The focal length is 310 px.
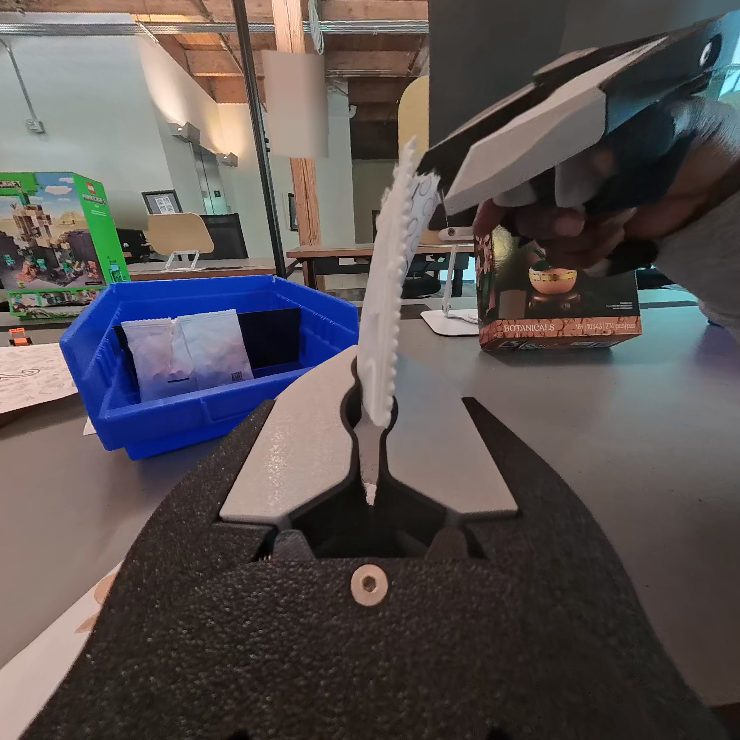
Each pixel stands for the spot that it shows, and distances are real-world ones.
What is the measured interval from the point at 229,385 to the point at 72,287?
2.194ft

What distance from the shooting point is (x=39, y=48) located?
11.291 ft

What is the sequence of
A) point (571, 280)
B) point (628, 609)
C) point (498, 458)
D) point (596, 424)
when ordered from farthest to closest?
point (571, 280)
point (596, 424)
point (498, 458)
point (628, 609)

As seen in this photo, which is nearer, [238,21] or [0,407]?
[0,407]

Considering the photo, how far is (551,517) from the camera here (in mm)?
63

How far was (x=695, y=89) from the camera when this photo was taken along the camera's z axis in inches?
4.80

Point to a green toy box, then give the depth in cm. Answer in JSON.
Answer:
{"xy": [52, 240], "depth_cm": 61.3}

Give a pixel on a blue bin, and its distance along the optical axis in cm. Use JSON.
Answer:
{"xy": [191, 287], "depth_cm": 45.1}

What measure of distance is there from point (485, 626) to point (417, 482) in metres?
0.03

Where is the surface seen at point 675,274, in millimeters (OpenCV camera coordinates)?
(192, -60, 195)

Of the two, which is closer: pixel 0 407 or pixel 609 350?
pixel 0 407

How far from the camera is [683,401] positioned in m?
0.32

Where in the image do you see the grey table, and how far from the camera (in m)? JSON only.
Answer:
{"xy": [560, 421], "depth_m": 0.290}

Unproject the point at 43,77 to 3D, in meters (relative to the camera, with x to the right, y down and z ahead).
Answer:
(-3.721, -3.330, 3.536)

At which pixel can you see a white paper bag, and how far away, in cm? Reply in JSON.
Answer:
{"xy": [384, 300], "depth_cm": 7.9}

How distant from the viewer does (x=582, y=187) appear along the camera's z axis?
0.418ft

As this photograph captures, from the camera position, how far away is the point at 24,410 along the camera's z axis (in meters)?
0.33

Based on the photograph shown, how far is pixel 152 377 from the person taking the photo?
30.4 centimetres

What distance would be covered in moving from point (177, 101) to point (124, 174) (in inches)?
52.87

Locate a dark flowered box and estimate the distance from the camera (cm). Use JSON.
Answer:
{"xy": [560, 297], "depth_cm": 40.7}

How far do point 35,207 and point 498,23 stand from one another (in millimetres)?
859

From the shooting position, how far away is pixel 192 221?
5.619 feet
